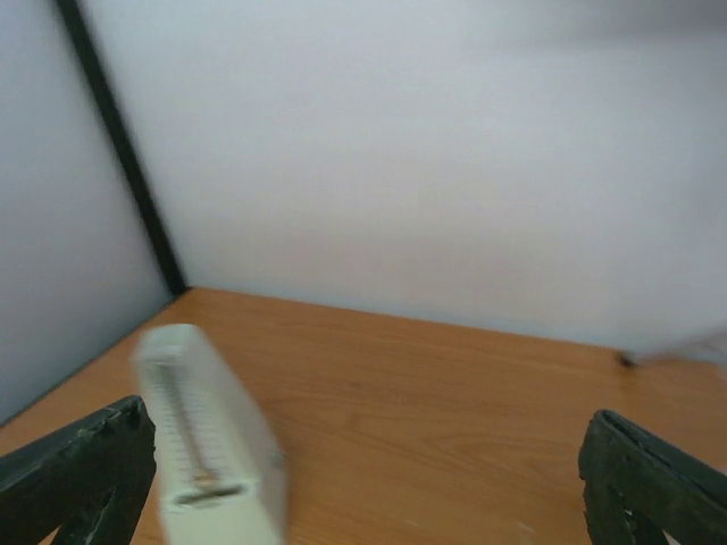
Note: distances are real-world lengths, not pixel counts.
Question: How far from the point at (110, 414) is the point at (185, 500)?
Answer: 32.4 centimeters.

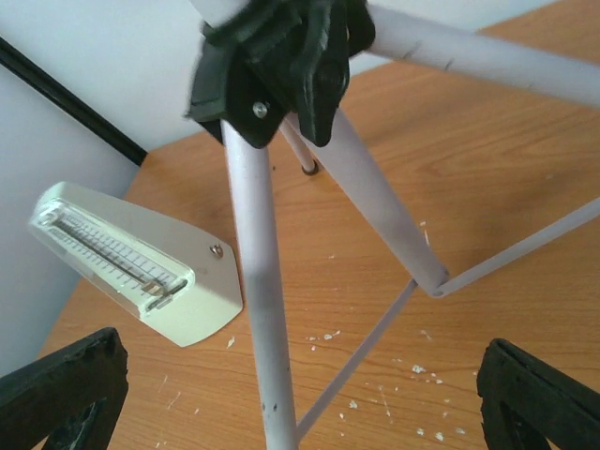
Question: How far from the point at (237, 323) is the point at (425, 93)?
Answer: 32.8 centimeters.

